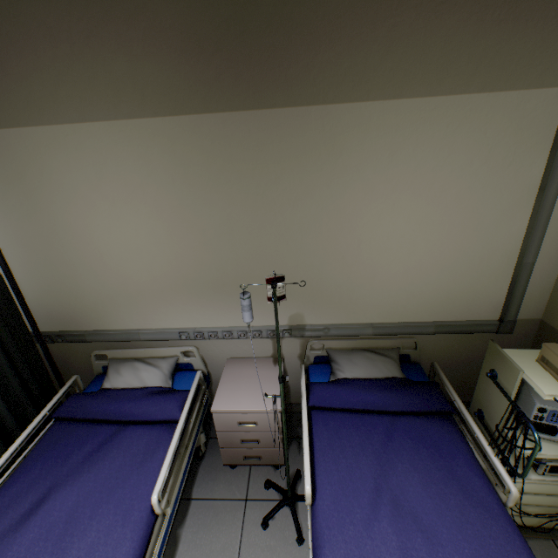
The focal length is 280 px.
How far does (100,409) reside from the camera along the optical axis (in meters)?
2.05

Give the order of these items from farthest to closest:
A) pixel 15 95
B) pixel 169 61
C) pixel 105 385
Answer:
pixel 105 385 → pixel 15 95 → pixel 169 61

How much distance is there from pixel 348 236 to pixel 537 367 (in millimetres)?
1310

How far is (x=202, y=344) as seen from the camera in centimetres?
252

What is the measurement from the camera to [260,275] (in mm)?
2215

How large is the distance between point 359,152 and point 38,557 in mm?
2798

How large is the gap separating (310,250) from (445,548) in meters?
1.76

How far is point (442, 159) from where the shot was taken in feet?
5.98

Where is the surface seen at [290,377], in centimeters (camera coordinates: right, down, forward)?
(11, 93, 263)

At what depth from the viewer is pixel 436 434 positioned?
1775 millimetres

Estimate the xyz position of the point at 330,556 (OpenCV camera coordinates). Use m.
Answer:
(0.24, 1.29, 1.29)

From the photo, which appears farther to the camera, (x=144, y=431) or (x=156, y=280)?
(x=156, y=280)

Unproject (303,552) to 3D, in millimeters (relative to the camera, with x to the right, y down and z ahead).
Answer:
(160, 1759, 1796)

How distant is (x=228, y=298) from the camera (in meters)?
2.31

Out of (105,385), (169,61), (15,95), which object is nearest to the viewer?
(169,61)

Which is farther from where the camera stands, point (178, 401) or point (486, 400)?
point (178, 401)

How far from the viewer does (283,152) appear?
6.05ft

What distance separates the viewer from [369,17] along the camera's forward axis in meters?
1.55

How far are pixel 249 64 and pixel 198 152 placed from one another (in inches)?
23.5

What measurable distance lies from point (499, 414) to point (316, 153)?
195 centimetres

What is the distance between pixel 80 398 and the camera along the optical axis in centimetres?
214

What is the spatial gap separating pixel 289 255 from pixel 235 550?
202 centimetres

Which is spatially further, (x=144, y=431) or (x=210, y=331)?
(x=210, y=331)
